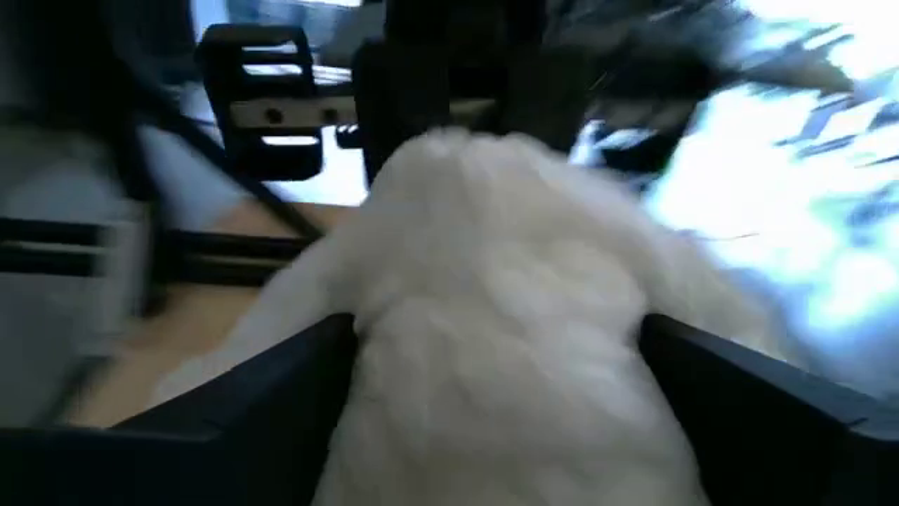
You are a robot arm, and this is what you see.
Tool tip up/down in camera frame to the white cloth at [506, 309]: up
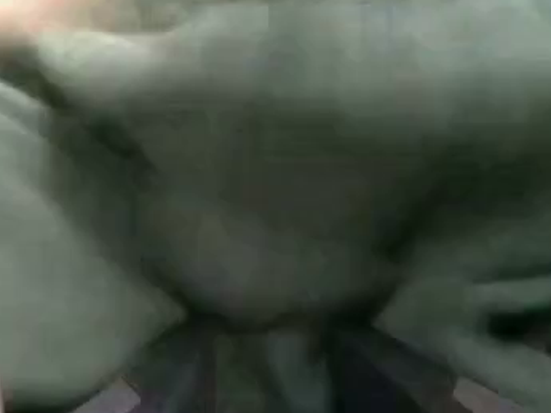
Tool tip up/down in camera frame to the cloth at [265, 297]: up
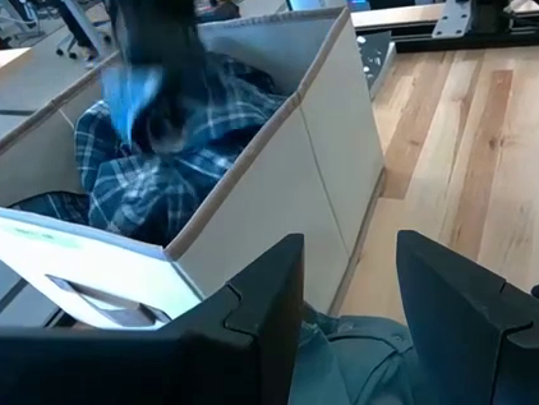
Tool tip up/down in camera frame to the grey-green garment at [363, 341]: down
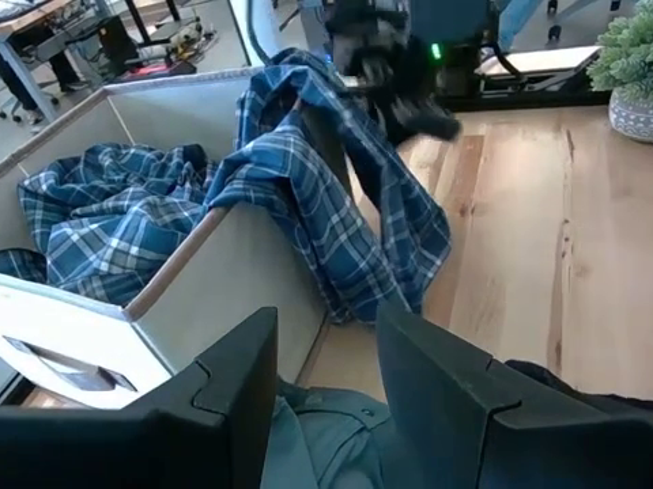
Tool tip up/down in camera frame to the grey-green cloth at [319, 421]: down
